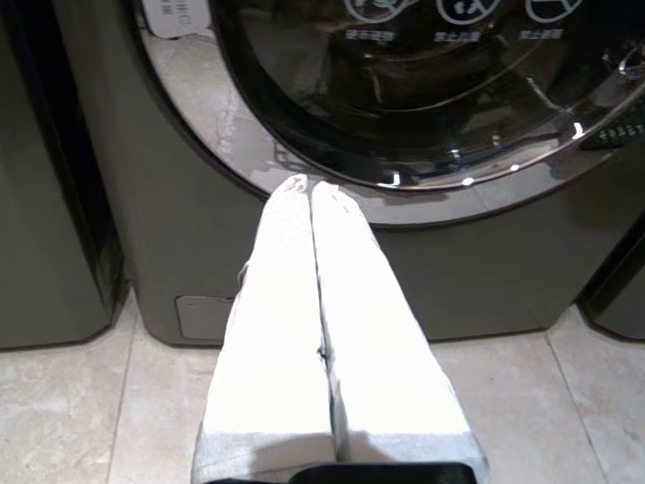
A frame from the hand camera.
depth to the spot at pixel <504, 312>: 82 cm
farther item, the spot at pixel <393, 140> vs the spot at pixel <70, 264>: the spot at pixel <70, 264>
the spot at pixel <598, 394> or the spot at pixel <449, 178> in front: the spot at pixel <449, 178>
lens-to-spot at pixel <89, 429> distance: 72 cm
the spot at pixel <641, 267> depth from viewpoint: 79 cm
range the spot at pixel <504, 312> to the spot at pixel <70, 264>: 62 cm
